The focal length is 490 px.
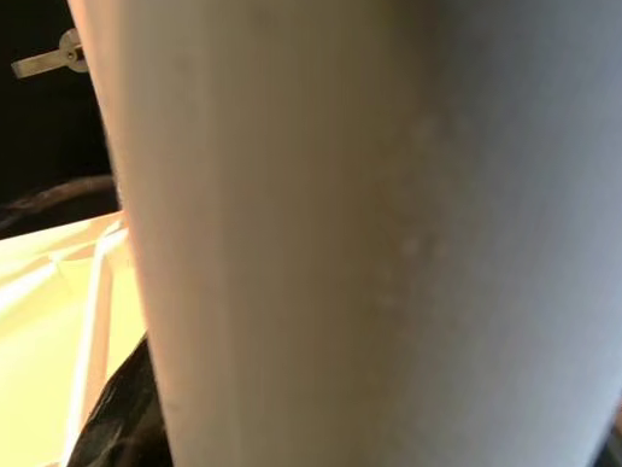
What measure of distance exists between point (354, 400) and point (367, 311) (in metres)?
0.012

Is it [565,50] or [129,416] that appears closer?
[565,50]

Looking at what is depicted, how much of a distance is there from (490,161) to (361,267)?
0.015 metres

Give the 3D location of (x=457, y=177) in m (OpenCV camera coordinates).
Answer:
(0.013, -0.005, 0.046)

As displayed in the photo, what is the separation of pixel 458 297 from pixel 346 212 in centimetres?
1.5

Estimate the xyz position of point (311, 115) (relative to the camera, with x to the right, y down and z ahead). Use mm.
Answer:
(0, -11, 44)

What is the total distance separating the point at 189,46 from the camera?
4.0 cm

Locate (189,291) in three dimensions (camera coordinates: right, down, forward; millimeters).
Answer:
(-13, 6, 53)

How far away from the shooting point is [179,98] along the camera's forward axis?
4.2 centimetres

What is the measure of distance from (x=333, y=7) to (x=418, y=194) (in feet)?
0.059

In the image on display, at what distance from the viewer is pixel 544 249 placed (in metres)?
0.050

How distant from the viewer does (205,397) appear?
0.058 metres

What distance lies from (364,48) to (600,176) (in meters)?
0.026

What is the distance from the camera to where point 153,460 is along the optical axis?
0.062m

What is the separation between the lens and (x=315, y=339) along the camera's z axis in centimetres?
5.2

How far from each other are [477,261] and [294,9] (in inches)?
1.15

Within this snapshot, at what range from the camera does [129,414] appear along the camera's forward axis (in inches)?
2.50

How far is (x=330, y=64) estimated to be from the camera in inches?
1.65

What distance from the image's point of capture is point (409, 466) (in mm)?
59
